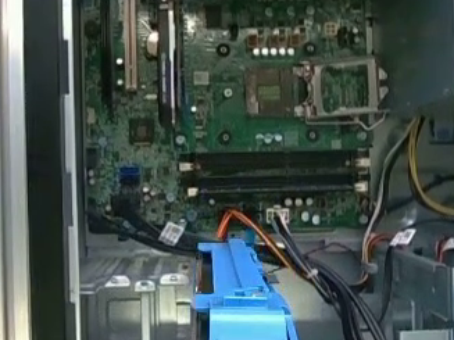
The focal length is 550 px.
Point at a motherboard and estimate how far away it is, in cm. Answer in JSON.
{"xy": [236, 90], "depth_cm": 47.4}
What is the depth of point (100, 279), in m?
0.351
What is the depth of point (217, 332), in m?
0.125
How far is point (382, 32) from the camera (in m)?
0.461
